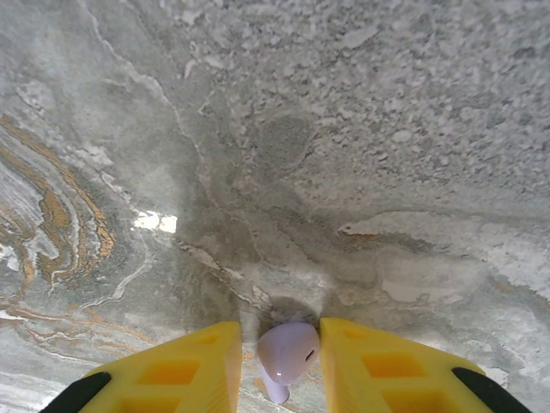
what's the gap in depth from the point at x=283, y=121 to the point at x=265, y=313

1 in

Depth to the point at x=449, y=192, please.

3 in

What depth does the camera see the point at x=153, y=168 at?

3 in

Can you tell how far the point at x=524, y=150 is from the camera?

3 in

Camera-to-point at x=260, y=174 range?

3 in

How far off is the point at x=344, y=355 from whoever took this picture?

3 in

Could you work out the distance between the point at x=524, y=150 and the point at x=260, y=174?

2 in

